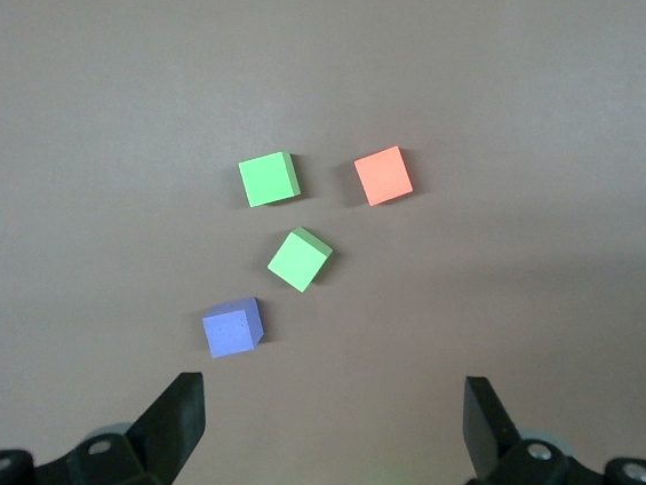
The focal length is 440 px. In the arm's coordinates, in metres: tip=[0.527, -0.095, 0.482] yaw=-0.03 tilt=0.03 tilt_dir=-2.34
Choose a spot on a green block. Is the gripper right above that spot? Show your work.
Green block: at (302, 255)
Going straight down, the gripper lands at: (362, 237)
Error right in the picture ≈ -0.080 m
Error up in the picture ≈ -0.016 m
Picture right, in the arm's axes = (cos(yaw), sin(yaw)) = (cos(-0.03), sin(-0.03)) = (1.000, -0.030)
Picture up, in the arm's axes = (-sin(yaw), cos(yaw)) = (0.030, 1.000)
Move = error right × picture right + error up × picture up = -0.080 × (1.000, -0.030) + (-0.016) × (0.030, 1.000) = (-0.080, -0.014) m
Target = tip + move = (0.527, -0.095) + (-0.080, -0.014) = (0.447, -0.109) m
Length of the move = √((-0.080)² + (-0.014)²) = 0.081 m
Lined up (within 0.02 m)? 0.081 ≥ 0.02, so no
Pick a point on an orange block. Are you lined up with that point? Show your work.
Orange block: at (383, 172)
Going straight down, the gripper lands at: (362, 237)
Error right in the picture ≈ 0.031 m
Error up in the picture ≈ 0.092 m
Picture right, in the arm's axes = (cos(yaw), sin(yaw)) = (cos(-0.03), sin(-0.03)) = (1.000, -0.030)
Picture up, in the arm's axes = (-sin(yaw), cos(yaw)) = (0.030, 1.000)
Move = error right × picture right + error up × picture up = 0.031 × (1.000, -0.030) + 0.092 × (0.030, 1.000) = (0.034, 0.091) m
Target = tip + move = (0.527, -0.095) + (0.034, 0.091) = (0.561, -0.004) m
Length of the move = √(0.034² + 0.091²) = 0.097 m
Lined up (within 0.02 m)? 0.097 ≥ 0.02, so no
